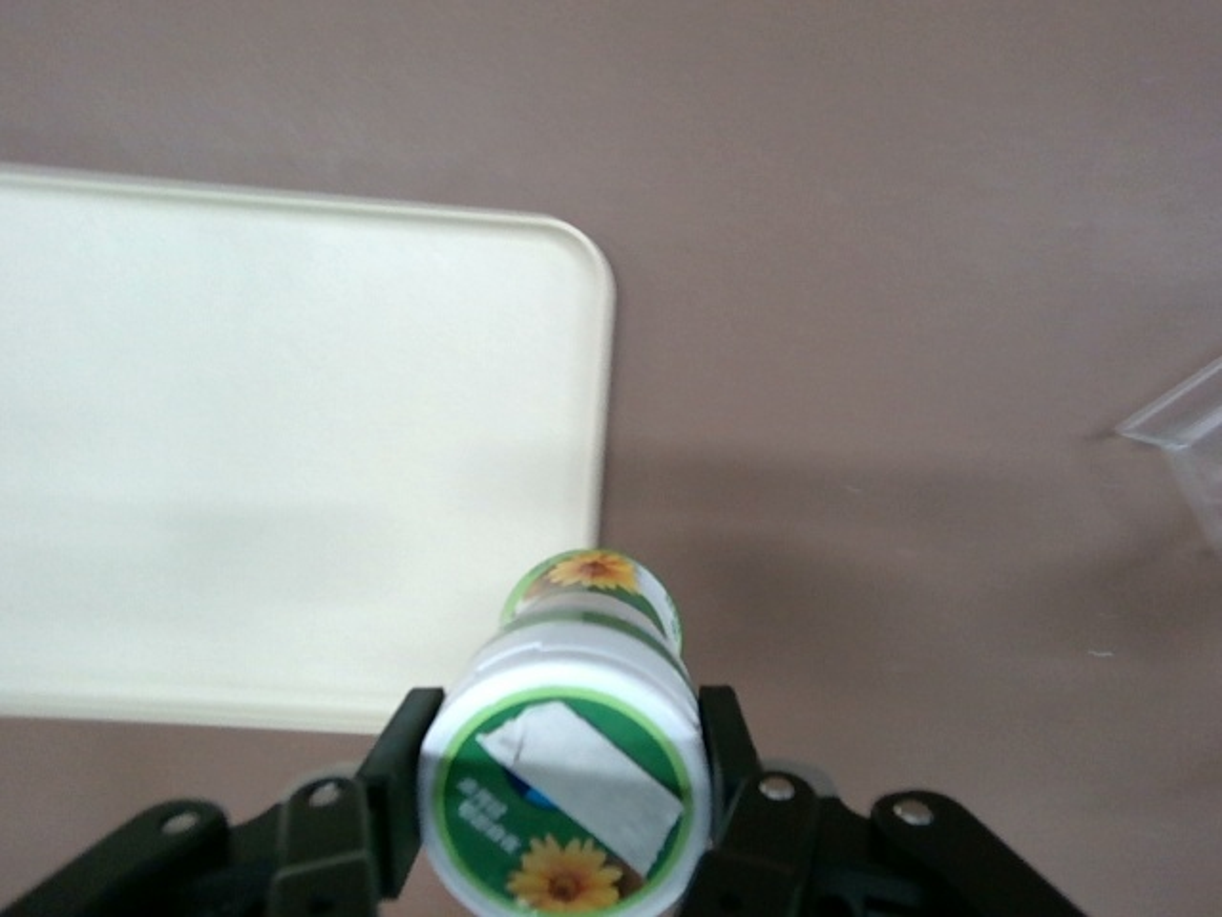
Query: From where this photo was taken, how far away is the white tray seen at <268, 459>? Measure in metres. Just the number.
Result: 0.367
